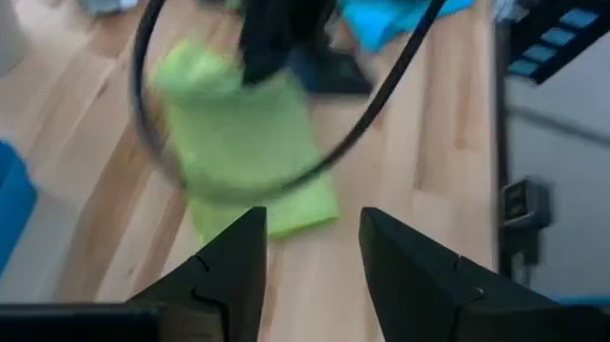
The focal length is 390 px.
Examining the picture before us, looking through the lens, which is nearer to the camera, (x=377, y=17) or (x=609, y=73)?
(x=377, y=17)

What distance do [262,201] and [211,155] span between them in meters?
0.07

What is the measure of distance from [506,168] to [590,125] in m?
1.66

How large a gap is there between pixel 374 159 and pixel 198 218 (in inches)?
7.89

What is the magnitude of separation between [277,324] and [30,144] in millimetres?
289

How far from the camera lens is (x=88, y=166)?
1.183ft

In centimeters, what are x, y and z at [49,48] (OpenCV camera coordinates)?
(-28.1, -13.5, 40.3)

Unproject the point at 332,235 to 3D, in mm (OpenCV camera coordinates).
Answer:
(27, 64, 388)

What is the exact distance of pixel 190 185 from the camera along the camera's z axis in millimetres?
376

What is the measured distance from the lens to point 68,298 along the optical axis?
312 millimetres

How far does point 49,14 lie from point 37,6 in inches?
0.73

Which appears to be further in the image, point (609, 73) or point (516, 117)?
point (609, 73)

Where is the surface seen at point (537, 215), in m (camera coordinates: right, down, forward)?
(0.225, 0.043, 0.387)

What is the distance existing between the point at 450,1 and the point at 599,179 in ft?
4.91

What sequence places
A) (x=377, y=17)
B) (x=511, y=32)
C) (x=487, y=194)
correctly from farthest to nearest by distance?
(x=511, y=32)
(x=377, y=17)
(x=487, y=194)

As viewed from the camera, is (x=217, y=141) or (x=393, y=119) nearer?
(x=217, y=141)

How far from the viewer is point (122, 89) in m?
0.40

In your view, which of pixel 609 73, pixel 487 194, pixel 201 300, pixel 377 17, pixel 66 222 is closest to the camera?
pixel 201 300

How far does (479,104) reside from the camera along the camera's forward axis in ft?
1.66

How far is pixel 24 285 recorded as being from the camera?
0.31 meters

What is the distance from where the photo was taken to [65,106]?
1.245 feet

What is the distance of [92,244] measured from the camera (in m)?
0.33

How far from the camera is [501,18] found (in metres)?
0.59
